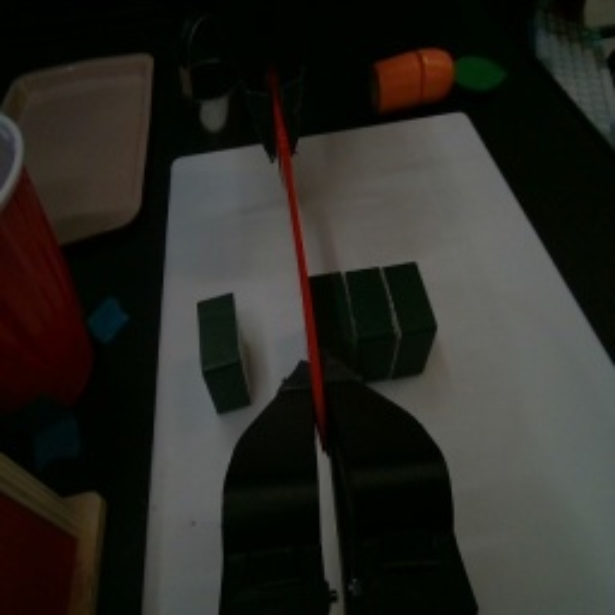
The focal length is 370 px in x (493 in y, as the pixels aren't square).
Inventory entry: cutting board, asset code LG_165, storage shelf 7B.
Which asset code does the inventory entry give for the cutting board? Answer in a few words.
LG_165
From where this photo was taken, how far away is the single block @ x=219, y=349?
approximately 18.5 cm
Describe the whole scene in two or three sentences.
In a dimly lit scene, black gripper jaws reach over a white board, with a thin red blade running upright through the middle of the view. Dark green pieces lie on the board, one apart on the left and the others grouped on the right. Around the board are a red cup, a pale tray, an orange object with a green leaf-like part, and some blue pieces.
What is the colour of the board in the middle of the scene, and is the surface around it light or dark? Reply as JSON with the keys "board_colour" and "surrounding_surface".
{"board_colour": "white", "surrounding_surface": "dark"}
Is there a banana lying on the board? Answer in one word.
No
